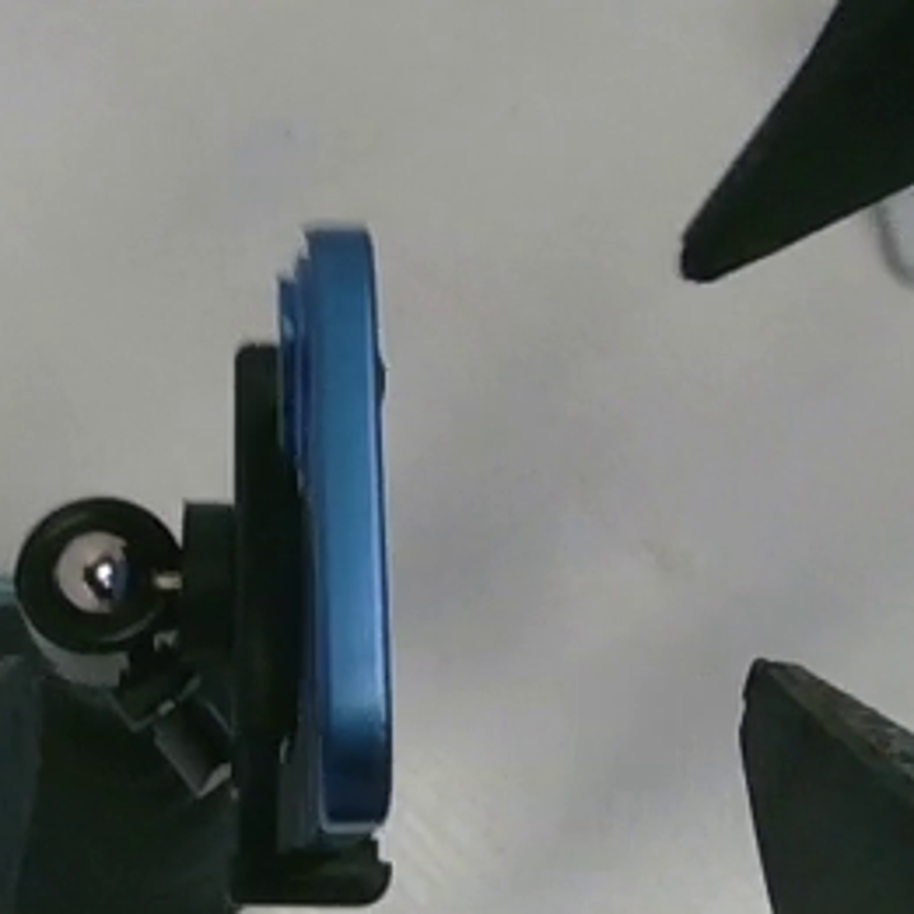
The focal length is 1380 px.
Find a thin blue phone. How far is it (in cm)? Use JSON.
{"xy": [330, 302], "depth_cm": 16.2}
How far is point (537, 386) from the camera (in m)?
0.435
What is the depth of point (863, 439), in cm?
44.8
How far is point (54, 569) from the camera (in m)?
0.217
